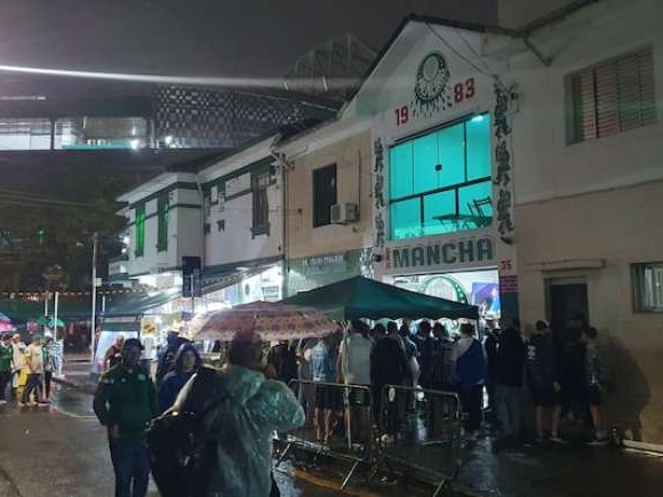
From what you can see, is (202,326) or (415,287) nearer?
(202,326)

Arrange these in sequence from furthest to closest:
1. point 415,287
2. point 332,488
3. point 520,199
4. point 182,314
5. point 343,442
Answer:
point 182,314 > point 415,287 > point 520,199 > point 343,442 > point 332,488

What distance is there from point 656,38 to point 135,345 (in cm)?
849

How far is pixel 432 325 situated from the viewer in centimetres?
1444

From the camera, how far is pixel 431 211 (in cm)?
1458

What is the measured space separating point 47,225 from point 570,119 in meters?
30.2

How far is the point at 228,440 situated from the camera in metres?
4.15

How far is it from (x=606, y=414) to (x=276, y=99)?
816 inches

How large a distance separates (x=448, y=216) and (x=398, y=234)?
2226 mm

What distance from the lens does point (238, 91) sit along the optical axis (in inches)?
1192

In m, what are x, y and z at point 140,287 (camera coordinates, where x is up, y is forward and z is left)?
(-1.79, 31.69, 8.84)

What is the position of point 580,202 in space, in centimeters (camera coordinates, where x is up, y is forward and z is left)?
(72, 1101, -394)

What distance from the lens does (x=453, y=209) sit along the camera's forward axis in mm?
14115

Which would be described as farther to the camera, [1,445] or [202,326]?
[1,445]

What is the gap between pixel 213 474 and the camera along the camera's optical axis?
13.4ft

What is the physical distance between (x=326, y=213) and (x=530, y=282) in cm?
722

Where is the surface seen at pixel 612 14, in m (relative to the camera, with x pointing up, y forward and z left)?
(3.60, 10.70, -4.31)

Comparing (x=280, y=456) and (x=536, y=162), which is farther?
(x=536, y=162)

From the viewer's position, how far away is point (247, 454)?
165 inches

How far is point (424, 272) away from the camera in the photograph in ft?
46.5

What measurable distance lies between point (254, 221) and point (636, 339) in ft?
42.9

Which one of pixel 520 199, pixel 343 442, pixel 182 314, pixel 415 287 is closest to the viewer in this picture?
pixel 343 442

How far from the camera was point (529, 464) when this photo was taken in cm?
909
